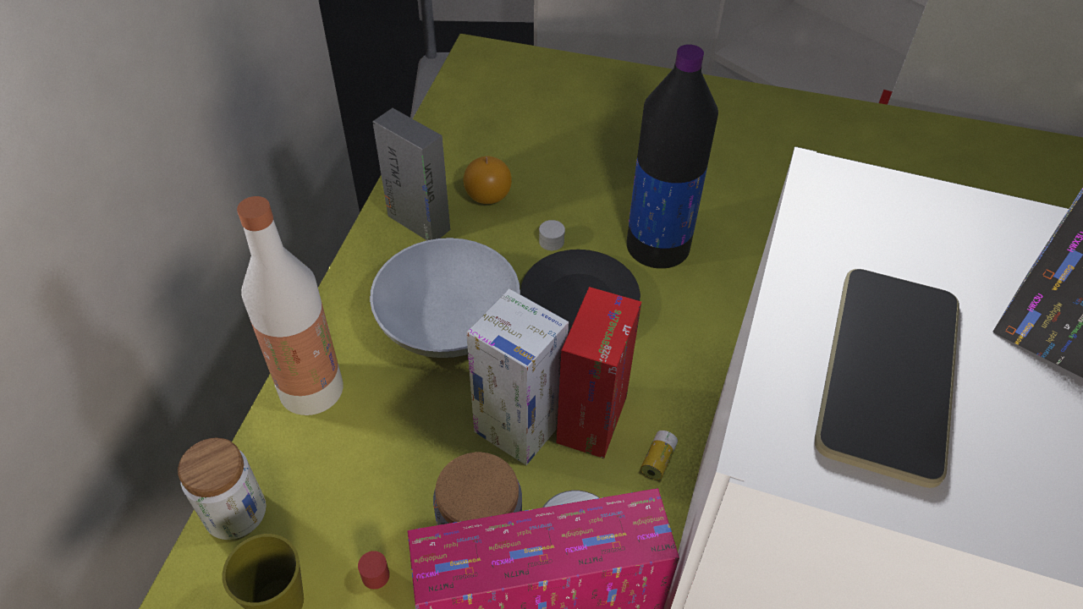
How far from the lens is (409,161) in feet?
3.743

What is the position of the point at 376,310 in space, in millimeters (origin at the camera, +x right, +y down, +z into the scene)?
(-202, 8, 1101)

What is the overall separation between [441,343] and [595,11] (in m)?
0.900

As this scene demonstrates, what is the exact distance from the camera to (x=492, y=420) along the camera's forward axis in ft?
3.265

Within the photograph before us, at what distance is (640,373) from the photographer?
110.1 cm

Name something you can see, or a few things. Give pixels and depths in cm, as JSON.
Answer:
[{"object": "jar", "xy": [222, 488], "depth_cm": 87.9}, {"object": "box", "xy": [596, 370], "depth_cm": 90.4}]

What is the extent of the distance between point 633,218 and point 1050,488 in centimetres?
72.7

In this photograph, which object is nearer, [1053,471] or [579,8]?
[1053,471]

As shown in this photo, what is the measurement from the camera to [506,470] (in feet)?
2.812

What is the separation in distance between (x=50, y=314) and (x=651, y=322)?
735 mm

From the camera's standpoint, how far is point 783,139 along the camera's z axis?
54.65 inches

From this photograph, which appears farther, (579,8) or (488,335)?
(579,8)

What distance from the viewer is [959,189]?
0.664m

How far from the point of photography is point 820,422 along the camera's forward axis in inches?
20.63

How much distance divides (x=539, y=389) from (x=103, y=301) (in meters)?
0.629

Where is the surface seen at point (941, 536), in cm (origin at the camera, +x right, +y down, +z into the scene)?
(21.7, 12.6, 48.7)

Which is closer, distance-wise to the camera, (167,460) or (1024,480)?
(1024,480)

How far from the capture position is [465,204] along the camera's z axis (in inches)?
50.64
